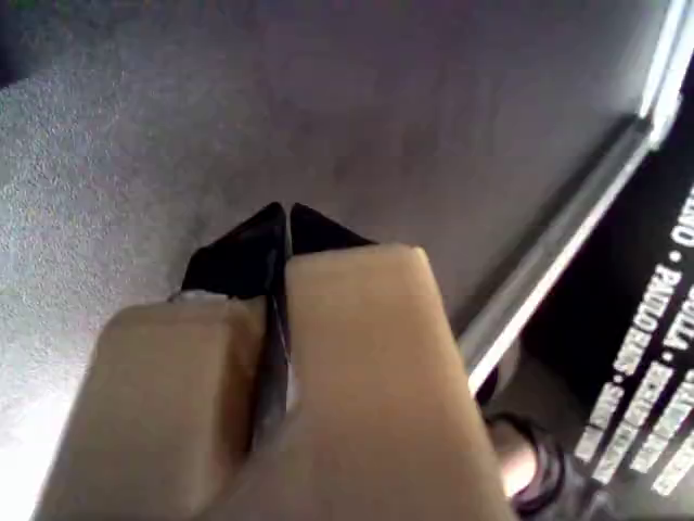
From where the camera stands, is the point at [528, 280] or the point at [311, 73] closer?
The point at [311, 73]
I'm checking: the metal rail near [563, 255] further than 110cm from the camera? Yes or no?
No
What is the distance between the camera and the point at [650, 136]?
50.1cm
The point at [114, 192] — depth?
20.4cm
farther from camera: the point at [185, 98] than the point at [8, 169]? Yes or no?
Yes
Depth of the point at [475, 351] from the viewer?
47.6cm
